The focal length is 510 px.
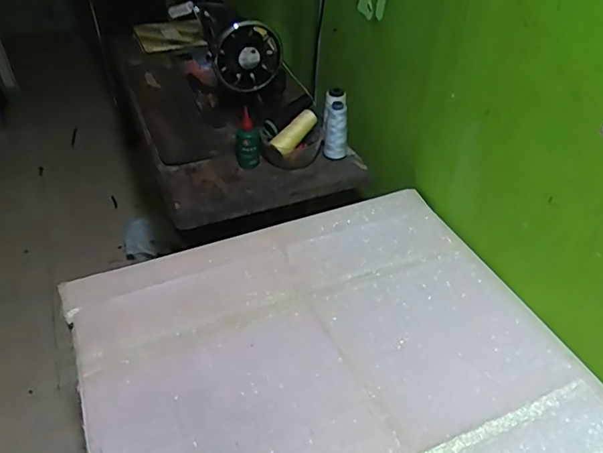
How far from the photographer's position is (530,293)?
74.7 cm

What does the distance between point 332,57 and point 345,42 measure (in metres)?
0.046

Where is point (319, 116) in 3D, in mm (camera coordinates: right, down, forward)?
(37, -228, 1062)

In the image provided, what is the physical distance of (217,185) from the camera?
100.2 centimetres

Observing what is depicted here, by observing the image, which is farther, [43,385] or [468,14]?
[43,385]

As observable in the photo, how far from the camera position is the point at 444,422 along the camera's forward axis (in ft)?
1.998

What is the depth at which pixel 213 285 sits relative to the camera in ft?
2.534

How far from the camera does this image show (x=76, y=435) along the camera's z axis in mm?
1395

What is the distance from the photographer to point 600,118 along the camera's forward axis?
56.8 cm

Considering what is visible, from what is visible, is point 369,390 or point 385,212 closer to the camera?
point 369,390

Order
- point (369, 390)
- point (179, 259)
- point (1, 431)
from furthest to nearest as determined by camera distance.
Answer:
point (1, 431)
point (179, 259)
point (369, 390)

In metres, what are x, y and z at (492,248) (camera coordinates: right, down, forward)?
(0.303, 0.034, 0.812)

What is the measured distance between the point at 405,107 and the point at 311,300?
0.394 m

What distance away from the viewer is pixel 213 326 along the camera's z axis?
726 millimetres

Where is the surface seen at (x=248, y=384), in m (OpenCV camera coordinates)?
(-0.067, 0.198, 0.645)

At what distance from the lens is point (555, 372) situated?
2.169 feet

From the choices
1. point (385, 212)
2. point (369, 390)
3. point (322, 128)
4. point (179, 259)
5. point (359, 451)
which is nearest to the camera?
point (359, 451)

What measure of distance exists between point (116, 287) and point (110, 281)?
0.017 m

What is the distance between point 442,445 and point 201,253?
0.447 metres

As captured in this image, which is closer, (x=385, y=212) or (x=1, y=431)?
(x=385, y=212)

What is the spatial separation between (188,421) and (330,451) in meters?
0.171

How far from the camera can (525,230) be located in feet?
2.410

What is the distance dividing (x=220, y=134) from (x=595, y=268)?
756 millimetres
